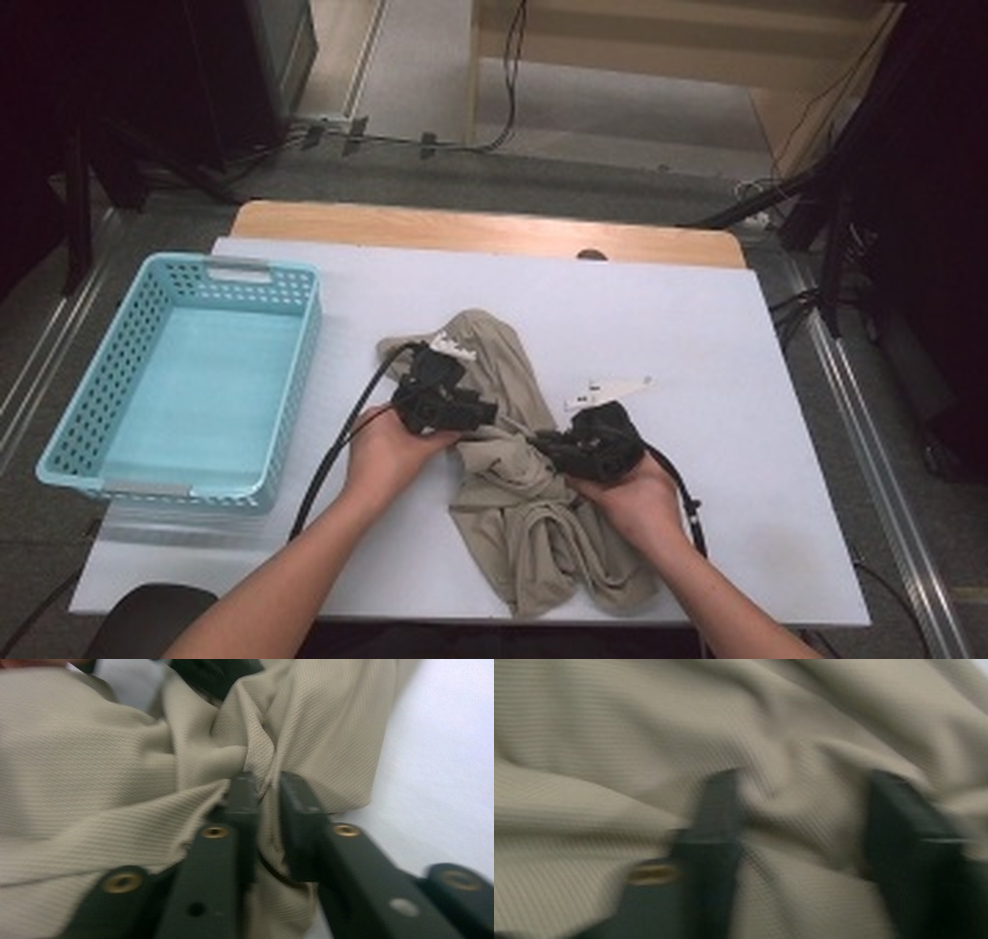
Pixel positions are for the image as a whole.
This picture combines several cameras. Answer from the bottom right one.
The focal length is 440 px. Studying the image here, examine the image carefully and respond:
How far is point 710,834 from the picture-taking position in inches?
3.09

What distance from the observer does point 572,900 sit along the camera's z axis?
0.279ft

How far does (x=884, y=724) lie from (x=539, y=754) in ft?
0.275

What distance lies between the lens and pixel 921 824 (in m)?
0.080

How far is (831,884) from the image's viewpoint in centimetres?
9.5

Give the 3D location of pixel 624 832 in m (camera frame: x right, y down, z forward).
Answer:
(-0.024, 0.007, 0.092)

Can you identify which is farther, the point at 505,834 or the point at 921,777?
the point at 921,777

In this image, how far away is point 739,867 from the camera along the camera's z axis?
89mm

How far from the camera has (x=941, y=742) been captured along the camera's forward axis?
0.362 feet

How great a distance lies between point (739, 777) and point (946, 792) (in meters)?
0.057

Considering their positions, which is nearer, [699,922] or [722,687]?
[699,922]

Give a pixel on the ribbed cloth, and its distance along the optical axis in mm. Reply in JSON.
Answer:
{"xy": [587, 712], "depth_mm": 98}

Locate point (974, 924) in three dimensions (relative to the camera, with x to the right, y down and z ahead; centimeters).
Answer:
(3.8, 2.1, 6.9)

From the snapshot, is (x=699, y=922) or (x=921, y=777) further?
(x=921, y=777)

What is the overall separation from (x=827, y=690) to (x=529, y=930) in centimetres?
8.7

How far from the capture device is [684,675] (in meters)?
0.106

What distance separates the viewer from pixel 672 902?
6.6cm

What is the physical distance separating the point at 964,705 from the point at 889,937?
0.227 ft
